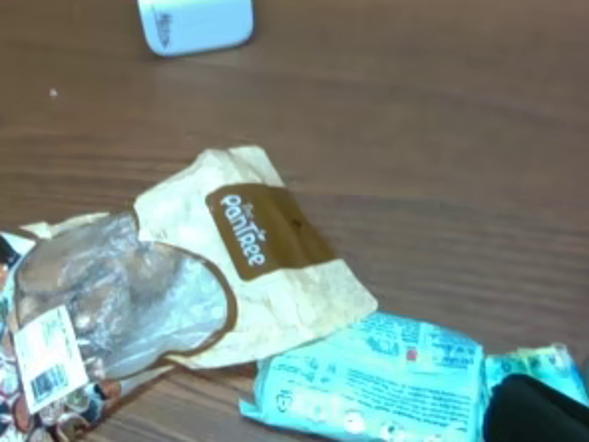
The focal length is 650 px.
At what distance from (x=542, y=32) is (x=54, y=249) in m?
0.405

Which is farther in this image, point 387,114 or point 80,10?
point 80,10

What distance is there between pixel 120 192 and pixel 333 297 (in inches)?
6.84

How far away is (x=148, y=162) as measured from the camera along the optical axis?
0.467m

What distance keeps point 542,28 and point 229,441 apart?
39.4 centimetres

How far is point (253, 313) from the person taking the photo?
1.226 feet

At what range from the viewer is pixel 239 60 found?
52.3 centimetres

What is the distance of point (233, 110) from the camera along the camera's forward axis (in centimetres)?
49.3

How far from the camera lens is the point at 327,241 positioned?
0.431 meters

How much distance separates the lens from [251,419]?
1.212 feet

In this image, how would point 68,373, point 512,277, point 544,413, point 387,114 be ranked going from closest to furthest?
point 544,413
point 68,373
point 512,277
point 387,114

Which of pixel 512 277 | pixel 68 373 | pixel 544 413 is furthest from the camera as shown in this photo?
pixel 512 277

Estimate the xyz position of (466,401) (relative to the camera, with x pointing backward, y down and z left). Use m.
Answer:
(-0.345, 0.088, -0.082)

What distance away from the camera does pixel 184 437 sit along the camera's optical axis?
0.364 metres

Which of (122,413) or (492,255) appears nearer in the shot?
(122,413)

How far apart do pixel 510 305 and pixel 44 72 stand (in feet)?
1.299

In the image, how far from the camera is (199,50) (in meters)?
0.527

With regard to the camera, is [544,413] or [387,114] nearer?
[544,413]

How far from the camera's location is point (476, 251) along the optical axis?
0.427m

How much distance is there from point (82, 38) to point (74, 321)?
0.962 feet

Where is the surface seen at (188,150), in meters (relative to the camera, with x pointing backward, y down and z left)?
(-0.473, -0.052, 0.080)

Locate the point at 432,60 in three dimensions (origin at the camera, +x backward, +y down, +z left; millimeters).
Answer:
(-518, -125, -105)

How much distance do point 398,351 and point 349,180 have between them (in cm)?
13.5
